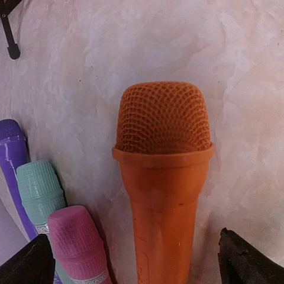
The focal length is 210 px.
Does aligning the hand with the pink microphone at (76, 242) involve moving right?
no
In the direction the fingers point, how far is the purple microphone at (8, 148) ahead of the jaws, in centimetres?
13.2 cm
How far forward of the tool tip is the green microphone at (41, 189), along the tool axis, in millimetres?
80 mm
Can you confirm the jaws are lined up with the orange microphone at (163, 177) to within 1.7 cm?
no
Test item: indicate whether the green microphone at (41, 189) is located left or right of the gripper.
left
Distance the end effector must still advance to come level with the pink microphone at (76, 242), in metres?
0.037 m
